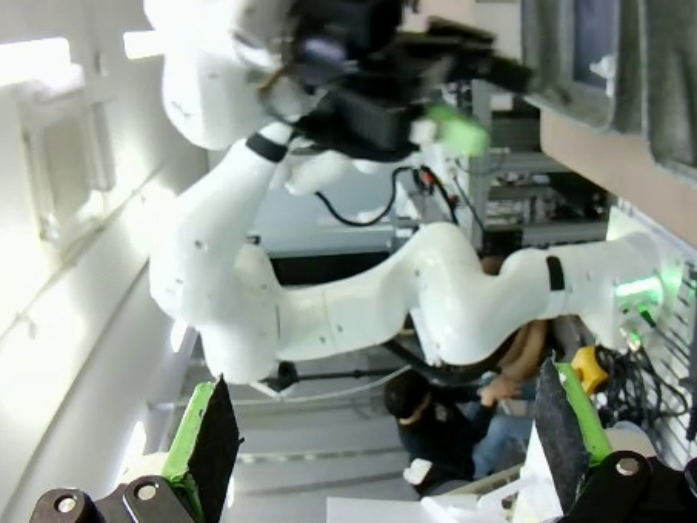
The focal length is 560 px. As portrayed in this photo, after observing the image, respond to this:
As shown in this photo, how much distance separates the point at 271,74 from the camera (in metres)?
0.41

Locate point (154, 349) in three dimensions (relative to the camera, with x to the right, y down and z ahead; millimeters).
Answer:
(-1336, 616, 3707)

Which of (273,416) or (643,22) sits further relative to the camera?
(273,416)

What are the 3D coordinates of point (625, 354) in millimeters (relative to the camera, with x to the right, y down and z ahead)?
(480, 165, 890)

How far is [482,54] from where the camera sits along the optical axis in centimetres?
38.8

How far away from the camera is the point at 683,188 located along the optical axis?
1.788ft

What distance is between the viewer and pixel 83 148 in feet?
9.48

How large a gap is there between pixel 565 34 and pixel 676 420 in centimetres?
62.9

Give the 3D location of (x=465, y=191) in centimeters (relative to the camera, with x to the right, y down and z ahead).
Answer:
(39.8, -23.7, 188.3)

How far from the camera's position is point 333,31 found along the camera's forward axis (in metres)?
0.36

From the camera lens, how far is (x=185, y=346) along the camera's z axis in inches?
174.62

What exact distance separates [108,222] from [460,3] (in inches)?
94.29

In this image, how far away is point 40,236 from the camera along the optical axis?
92.40 inches

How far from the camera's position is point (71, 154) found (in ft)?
8.94

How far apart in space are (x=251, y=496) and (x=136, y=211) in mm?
2186

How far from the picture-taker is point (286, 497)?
3868mm

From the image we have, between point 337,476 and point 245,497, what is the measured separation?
720mm

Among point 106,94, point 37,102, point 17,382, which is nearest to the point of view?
point 17,382

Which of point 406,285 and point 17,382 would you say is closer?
point 406,285

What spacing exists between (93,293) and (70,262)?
0.27m

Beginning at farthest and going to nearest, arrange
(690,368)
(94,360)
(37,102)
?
(94,360) > (37,102) > (690,368)

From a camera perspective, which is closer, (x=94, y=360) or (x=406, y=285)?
(x=406, y=285)

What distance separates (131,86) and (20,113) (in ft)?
5.09
